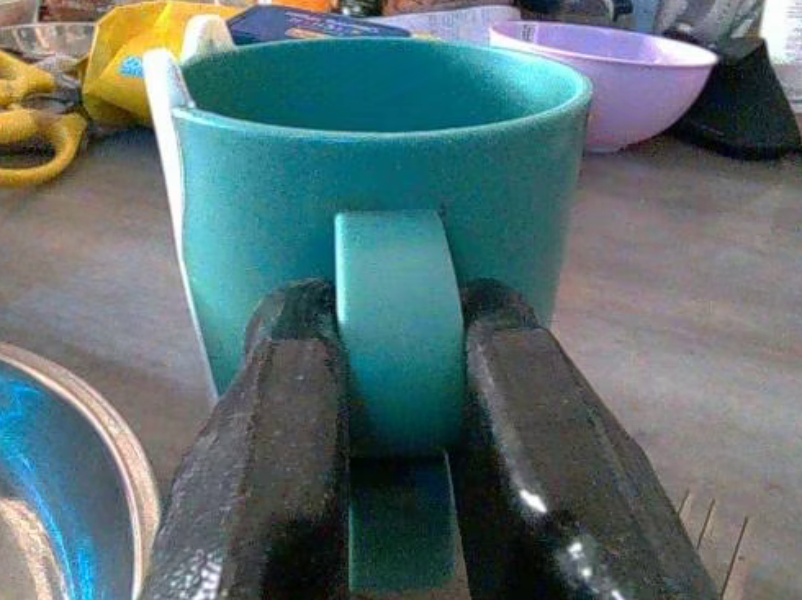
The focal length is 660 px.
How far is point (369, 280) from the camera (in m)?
0.081
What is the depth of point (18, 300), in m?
0.214
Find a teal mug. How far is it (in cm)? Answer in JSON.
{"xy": [393, 169], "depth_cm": 9.1}
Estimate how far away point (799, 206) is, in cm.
35.7
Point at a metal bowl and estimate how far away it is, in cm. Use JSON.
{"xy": [7, 496], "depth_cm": 14.1}
